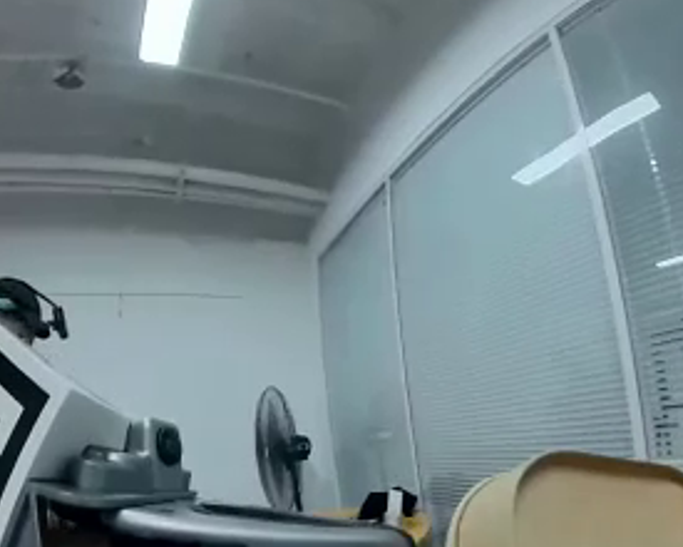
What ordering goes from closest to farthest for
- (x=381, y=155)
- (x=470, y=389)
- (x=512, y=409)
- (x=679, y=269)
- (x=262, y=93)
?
(x=679, y=269) → (x=512, y=409) → (x=470, y=389) → (x=381, y=155) → (x=262, y=93)

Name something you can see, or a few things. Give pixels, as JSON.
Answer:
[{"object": "container", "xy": [612, 523]}]

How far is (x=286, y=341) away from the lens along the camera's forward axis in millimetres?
2802

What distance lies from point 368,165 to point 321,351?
1.312 metres

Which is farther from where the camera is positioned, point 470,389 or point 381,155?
point 381,155

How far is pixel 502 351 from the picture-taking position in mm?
1114

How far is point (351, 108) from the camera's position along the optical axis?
2512mm

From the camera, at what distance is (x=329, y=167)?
2.971 m

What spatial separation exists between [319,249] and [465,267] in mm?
1704

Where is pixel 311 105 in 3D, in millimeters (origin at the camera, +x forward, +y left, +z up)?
(2842, 259, 1177)

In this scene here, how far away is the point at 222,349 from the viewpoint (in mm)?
2682

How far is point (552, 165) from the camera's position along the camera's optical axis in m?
1.040

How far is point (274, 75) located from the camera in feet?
7.961

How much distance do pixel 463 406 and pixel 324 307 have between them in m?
1.625

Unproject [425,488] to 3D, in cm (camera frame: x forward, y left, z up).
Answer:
(143.5, -30.8, -92.0)

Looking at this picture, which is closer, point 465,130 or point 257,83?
point 465,130

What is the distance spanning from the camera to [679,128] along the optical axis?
2.204ft

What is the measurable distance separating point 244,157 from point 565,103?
2432 mm
